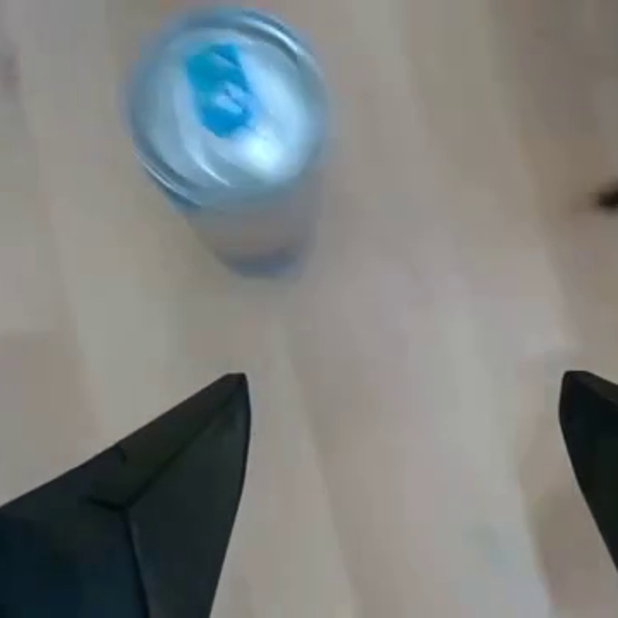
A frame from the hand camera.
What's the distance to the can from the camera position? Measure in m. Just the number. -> 0.145
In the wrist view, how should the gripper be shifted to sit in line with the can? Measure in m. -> 0.043 left; 0.054 up
